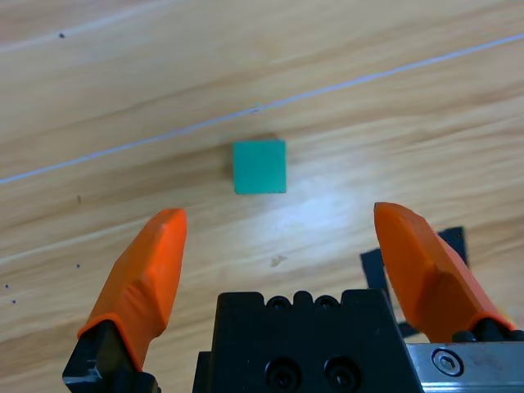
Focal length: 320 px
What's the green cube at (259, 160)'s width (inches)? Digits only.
1.5
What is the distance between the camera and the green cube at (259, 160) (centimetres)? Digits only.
24.4
